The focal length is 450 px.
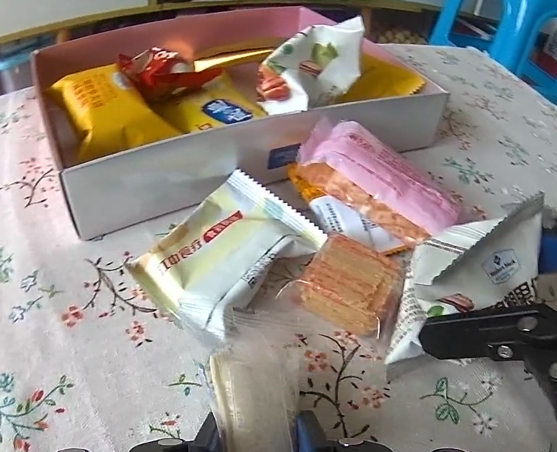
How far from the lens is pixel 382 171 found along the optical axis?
0.212 m

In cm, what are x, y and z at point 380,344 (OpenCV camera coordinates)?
(4.6, 5.2, 19.3)

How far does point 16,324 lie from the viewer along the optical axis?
0.180 meters

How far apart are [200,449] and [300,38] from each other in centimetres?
23.2

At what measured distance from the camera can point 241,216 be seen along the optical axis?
0.751 ft

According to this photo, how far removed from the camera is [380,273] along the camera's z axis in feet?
0.652

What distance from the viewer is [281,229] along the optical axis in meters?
0.217

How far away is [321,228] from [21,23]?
0.950 metres

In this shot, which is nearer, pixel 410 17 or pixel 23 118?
pixel 23 118

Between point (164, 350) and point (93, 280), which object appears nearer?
point (164, 350)

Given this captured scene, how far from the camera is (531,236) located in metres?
0.166

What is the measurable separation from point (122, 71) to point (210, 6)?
35.59 inches

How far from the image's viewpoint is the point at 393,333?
0.197 metres

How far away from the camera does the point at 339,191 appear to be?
22.0 cm

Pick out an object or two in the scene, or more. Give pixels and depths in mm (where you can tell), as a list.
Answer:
- blue stool (529, 20): 913 mm
- pink-lined white box (204, 164): 230 mm
- pink pack (379, 177): 211 mm
- long clear-wrapped cracker pack (255, 429)
- cream pack (216, 261): 200 mm

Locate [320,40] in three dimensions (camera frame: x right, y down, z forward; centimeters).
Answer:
(2.5, -11.5, 26.0)

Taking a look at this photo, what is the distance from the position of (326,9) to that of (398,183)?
1.114 m

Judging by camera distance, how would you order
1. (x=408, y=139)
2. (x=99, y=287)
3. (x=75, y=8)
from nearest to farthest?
(x=99, y=287) → (x=408, y=139) → (x=75, y=8)
